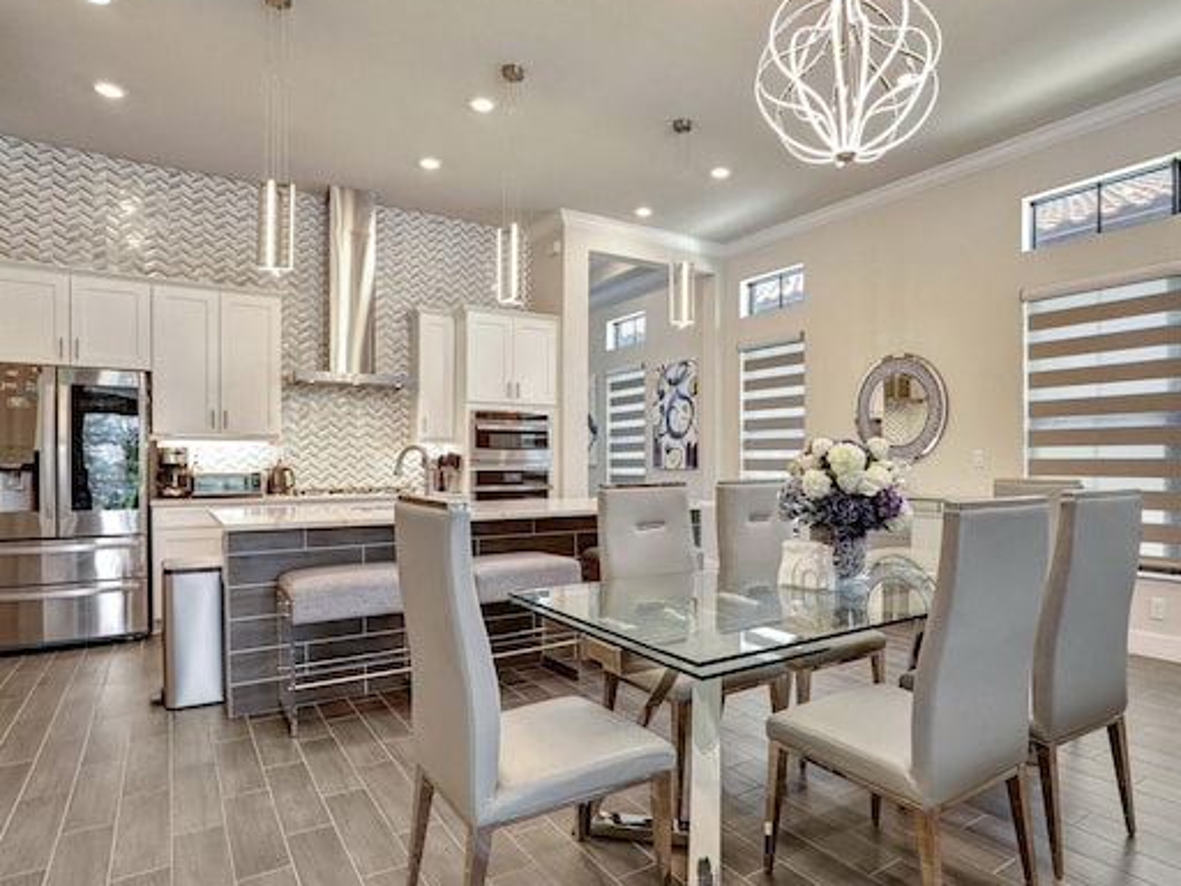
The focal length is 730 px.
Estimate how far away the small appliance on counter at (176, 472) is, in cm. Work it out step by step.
Opposite edges: (173, 447), (173, 498)
Physical size ≈ 35.0 cm
Size in pixels = 498 - 447 = 51 px
Depth = focal length × physical size / size in pixels = 730 × 35.0 / 51 = 501.0 cm
